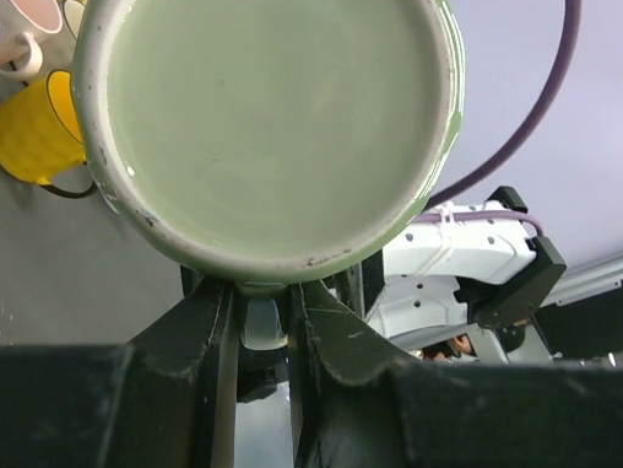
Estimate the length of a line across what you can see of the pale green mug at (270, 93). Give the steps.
Physical size ≈ 7.2 cm
Endpoints: (74, 93), (461, 93)
Apparent size = 461 − 74 = 387 px
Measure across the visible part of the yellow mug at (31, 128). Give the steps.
Physical size ≈ 9.9 cm
Endpoints: (23, 89), (46, 190)
Apparent size = √((46 − 23)² + (190 − 89)²) = 104 px
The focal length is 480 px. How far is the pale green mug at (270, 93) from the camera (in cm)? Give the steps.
Distance from the camera = focal length × physical size / apparent size = 480 × 7.2 / 387 = 8.9 cm
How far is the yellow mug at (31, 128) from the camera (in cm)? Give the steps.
Distance from the camera = focal length × physical size / apparent size = 480 × 9.9 / 104 = 45.7 cm
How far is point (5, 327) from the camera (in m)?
0.39
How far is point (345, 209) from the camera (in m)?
0.09
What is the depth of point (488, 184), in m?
0.77
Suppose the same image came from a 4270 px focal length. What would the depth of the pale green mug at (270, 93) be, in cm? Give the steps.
Distance from the camera = focal length × physical size / apparent size = 4270 × 7.2 / 387 = 79.4 cm
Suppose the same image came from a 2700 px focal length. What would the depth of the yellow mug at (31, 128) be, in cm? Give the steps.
Distance from the camera = focal length × physical size / apparent size = 2700 × 9.9 / 104 = 257.0 cm
